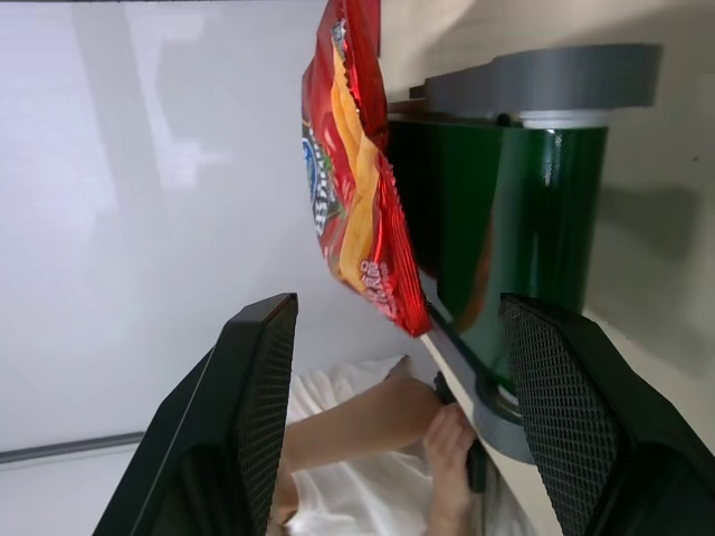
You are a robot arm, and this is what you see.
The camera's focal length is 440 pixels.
### i need the depth for the surface at (345, 374)
Answer in centimeters.
About 86.1 centimetres.

### What's the depth of the surface at (585, 84) in this frame, in centimeters?
About 8.7 centimetres.

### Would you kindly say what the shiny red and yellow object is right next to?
A green belt with grey sides

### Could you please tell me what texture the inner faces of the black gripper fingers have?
A fine mesh or grid texture

### How far is the bag located at (354, 179) from me, looking through this camera, in centimeters?
About 17.5 centimetres.

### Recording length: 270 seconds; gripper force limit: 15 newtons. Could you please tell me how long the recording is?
270 seconds

### Which is the closer of the two, the surface at (456, 458) or the surface at (464, 342)?
The surface at (464, 342).

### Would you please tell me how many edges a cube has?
12 edges

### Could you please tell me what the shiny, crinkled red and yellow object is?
It is a bag of snacks, with pictures of chips on it.

